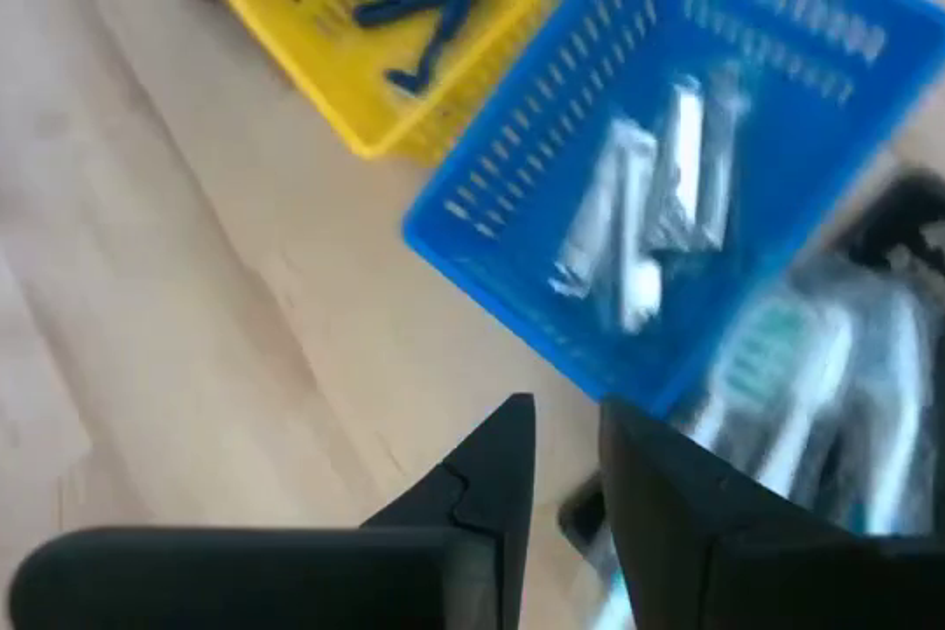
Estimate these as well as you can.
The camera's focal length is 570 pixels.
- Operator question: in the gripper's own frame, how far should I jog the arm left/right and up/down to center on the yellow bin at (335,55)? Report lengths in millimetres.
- Left by 102 mm / up by 80 mm
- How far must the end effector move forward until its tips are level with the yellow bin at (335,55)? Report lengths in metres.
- 0.208 m
